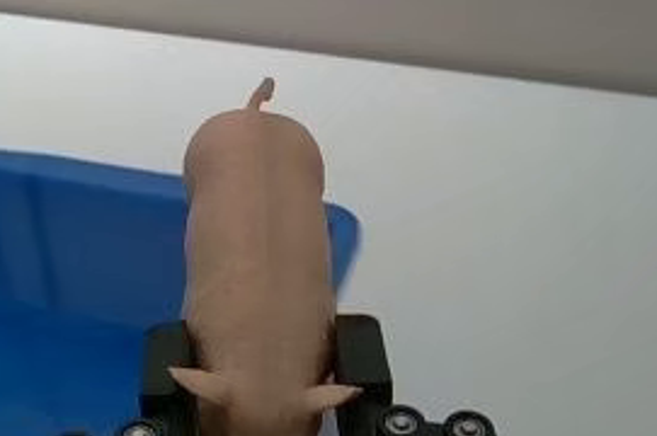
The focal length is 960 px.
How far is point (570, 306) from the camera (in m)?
0.385
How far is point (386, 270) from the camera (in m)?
0.411
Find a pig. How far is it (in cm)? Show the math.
Position in the image: (258, 311)
Opposite edges: (187, 325), (333, 301)
Apparent size = √((333 - 187)² + (325 - 301)²) = 148 px
True size ≈ 2.5 cm
Depth = focal length · true size / apparent size = 960 · 2.5 / 148 = 16.2 cm
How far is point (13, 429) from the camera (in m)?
0.341
